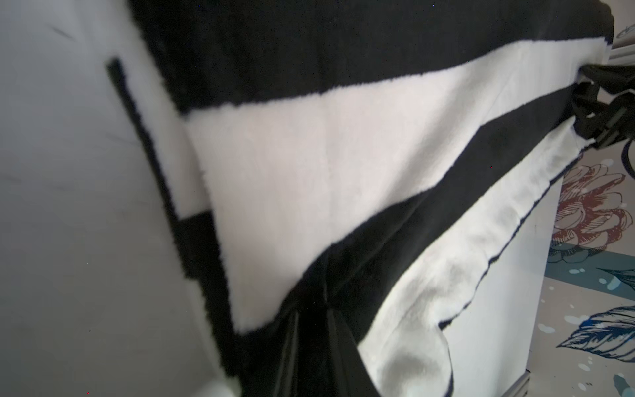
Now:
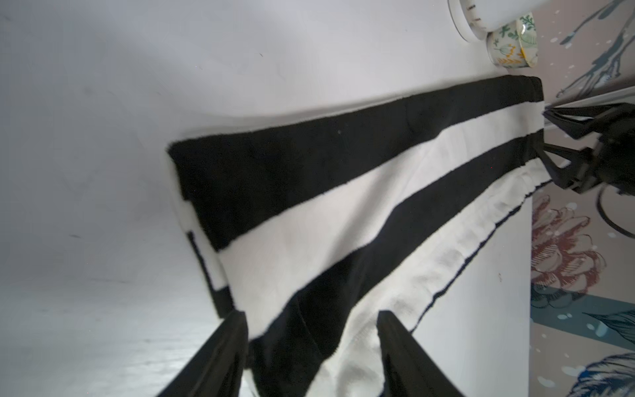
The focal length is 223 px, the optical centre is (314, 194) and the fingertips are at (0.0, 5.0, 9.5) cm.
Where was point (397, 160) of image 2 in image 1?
[487, 61]
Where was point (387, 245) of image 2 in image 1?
[453, 187]
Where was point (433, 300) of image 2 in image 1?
[488, 266]
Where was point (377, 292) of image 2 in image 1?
[434, 252]
